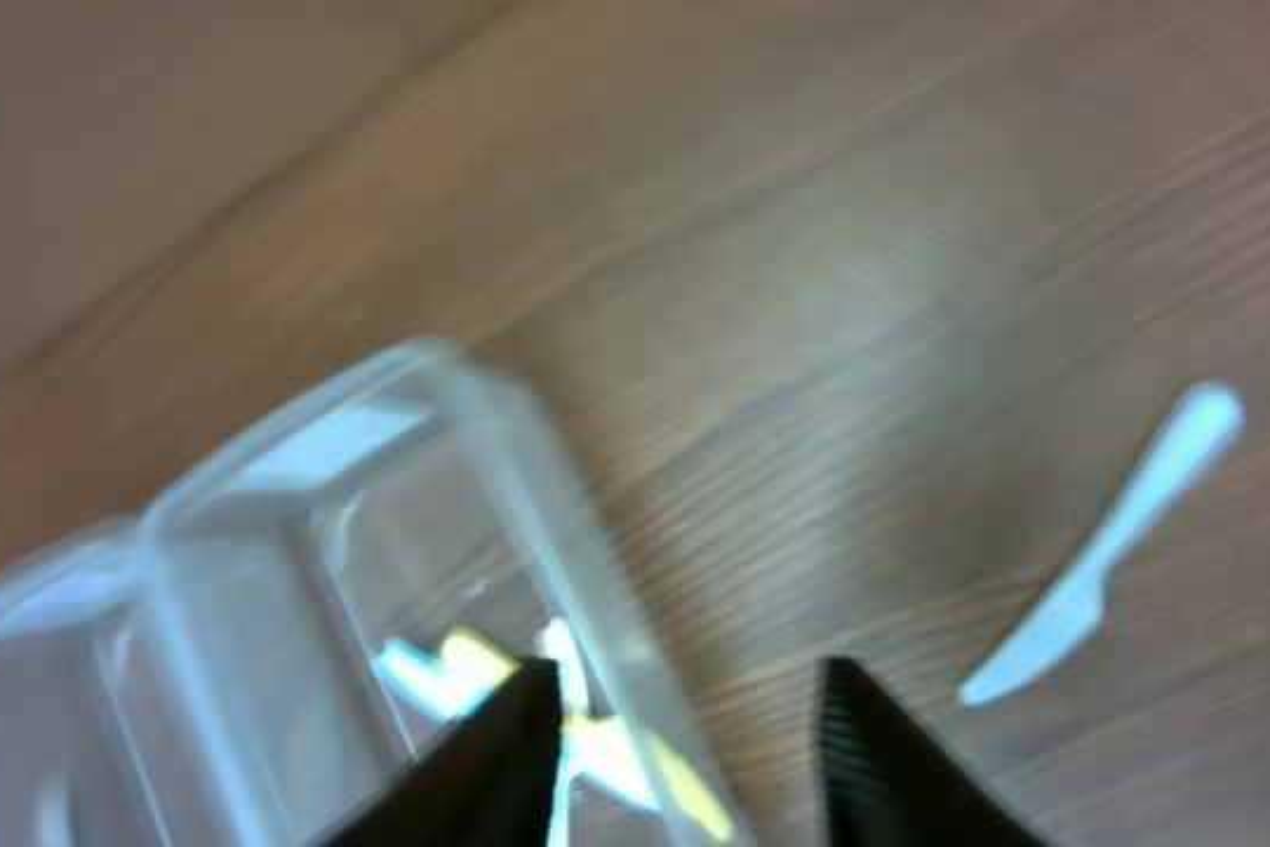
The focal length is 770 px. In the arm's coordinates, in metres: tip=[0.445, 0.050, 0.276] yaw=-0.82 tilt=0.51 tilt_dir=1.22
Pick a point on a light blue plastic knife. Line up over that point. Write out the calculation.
Light blue plastic knife: at (1097, 554)
Spot straight below the gripper: (823, 506)
Offset right in the picture ≈ 0.120 m
Offset up in the picture ≈ -0.018 m
Picture right, in the arm's axes = (cos(yaw), sin(yaw)) = (cos(-0.82), sin(-0.82)) = (0.682, -0.731)
Picture up, in the arm's axes = (-sin(yaw), cos(yaw)) = (0.731, 0.682)
Move = offset right · picture right + offset up · picture up = 0.120 · (0.682, -0.731) + (-0.018) · (0.731, 0.682) = (0.069, -0.100) m
Goal = tip + move = (0.445, 0.050) + (0.069, -0.100) = (0.514, -0.050) m
Length of the move = √(0.069² + (-0.100)²) = 0.121 m
Lined up before the move (within 0.02 m)? 0.121 ≥ 0.02, so no
